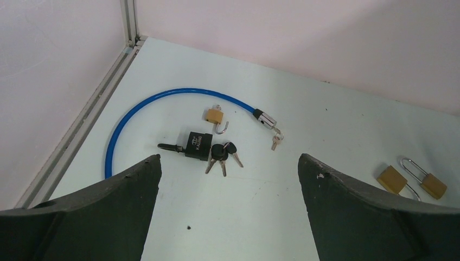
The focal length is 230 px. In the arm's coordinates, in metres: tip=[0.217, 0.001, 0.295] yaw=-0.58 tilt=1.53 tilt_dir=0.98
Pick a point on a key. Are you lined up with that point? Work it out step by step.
Key: pixel (230, 148)
Spot straight below the gripper: (194, 252)
Offset right in the picture ≈ 0.059 m
Offset up in the picture ≈ 0.204 m
Picture right, in the arm's axes = (cos(yaw), sin(yaw)) = (cos(-0.58), sin(-0.58)) = (0.836, -0.548)
Picture up, in the arm's axes = (-sin(yaw), cos(yaw)) = (0.548, 0.836)
Move = offset right * picture right + offset up * picture up = 0.059 * (0.836, -0.548) + 0.204 * (0.548, 0.836) = (0.161, 0.138) m
Target = tip + move = (0.217, 0.001) + (0.161, 0.138) = (0.378, 0.139) m
Length of the move = sqrt(0.161^2 + 0.138^2) = 0.212 m
Lined up (within 0.02 m)? 0.212 >= 0.02, so no
